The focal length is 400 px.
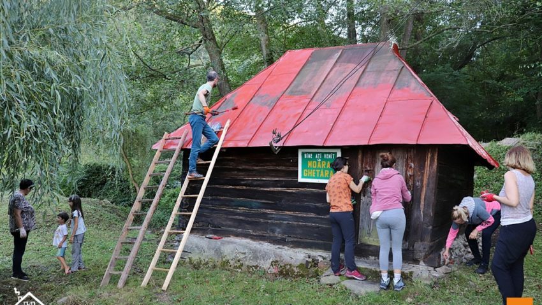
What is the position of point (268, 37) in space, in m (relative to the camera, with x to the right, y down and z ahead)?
(-0.09, -3.68, 12.91)

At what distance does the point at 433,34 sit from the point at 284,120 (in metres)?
8.65

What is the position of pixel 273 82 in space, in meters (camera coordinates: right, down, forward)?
(0.05, -1.47, 8.43)

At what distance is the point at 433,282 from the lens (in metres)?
5.69

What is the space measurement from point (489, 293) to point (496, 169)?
33.3ft

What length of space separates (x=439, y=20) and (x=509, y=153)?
12.7m

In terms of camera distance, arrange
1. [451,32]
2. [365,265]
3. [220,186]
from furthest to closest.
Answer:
[451,32], [220,186], [365,265]

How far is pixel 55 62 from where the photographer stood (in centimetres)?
499

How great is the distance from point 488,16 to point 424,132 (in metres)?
9.51

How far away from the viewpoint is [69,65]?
17.1ft

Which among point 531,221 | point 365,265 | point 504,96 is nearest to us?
point 531,221

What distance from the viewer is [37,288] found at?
650cm

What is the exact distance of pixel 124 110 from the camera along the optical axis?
6094mm

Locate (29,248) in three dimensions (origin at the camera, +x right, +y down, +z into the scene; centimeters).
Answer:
(-601, 238, 1002)

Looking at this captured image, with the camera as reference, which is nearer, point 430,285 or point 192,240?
point 430,285

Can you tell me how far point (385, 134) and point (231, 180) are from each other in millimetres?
3167

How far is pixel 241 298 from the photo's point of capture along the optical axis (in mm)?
5809

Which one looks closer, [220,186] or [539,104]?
[220,186]

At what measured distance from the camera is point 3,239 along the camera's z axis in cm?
1121

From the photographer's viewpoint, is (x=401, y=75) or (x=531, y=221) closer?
(x=531, y=221)

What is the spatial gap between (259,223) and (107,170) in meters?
11.5

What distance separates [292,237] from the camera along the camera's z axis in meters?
7.05

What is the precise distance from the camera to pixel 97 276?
7.20 meters
